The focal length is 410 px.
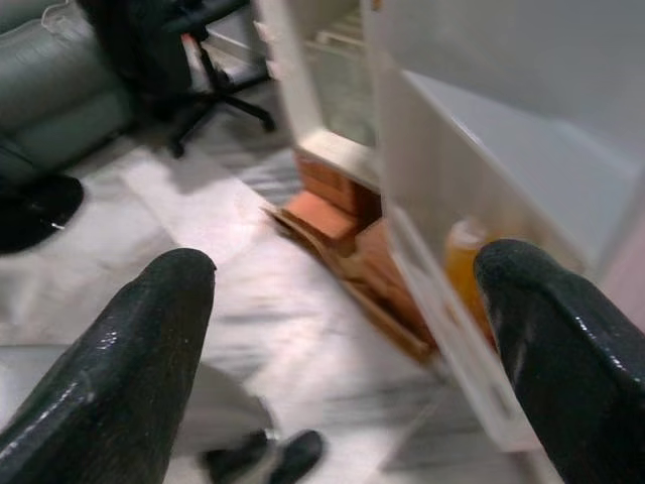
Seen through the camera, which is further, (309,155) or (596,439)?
(309,155)

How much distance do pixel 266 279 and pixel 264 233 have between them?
6.53 inches

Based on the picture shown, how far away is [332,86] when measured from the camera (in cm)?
91.4

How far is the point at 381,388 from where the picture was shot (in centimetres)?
85.5

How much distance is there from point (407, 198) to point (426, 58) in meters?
0.228

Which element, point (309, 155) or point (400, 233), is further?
point (309, 155)

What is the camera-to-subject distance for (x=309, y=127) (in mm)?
1007

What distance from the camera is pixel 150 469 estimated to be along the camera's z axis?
66 mm

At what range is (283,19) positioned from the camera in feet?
2.730

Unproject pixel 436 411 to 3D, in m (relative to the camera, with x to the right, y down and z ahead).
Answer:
(0.235, 0.347, 0.812)

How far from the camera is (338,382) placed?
0.875 meters

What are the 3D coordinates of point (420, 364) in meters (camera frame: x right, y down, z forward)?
(0.216, 0.269, 0.868)

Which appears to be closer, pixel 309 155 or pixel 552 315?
pixel 552 315

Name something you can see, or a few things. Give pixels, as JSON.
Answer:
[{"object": "office chair", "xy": [209, 98]}]

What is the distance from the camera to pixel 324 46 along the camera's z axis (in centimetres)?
85.1

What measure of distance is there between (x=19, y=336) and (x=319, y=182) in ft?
3.072

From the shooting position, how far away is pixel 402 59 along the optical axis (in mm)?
439

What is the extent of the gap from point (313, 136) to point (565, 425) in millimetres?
993
